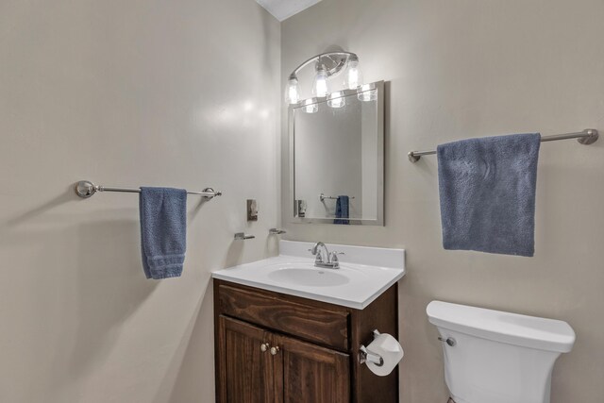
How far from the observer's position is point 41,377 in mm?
913

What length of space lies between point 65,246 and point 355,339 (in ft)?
3.46

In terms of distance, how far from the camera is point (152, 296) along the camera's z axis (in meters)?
1.20

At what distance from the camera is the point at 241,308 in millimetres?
1334

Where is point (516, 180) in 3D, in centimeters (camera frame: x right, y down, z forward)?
(79, -8, 105)

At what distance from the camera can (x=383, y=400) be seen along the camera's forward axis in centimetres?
126

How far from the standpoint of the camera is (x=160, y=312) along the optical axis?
1.23 meters

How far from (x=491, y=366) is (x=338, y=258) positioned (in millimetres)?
803

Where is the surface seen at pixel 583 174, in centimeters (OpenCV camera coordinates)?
(105, -10, 106)

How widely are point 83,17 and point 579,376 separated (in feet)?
7.32

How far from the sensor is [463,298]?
50.4 inches

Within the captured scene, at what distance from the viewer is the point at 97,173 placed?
104 centimetres

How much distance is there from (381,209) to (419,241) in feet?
0.78

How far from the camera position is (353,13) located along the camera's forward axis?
63.0 inches

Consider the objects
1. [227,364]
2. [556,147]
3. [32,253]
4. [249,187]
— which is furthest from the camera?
[249,187]

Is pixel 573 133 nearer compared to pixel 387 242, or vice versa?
pixel 573 133

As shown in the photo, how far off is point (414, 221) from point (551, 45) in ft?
2.86

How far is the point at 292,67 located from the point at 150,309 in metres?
1.57

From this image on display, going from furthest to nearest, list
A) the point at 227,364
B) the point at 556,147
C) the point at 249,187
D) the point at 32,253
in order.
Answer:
1. the point at 249,187
2. the point at 227,364
3. the point at 556,147
4. the point at 32,253

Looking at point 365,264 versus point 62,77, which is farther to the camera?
point 365,264

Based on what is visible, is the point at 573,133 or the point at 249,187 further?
the point at 249,187

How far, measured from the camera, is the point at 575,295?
1.08 meters

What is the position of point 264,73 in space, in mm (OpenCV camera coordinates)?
(-230, -792, 1762)
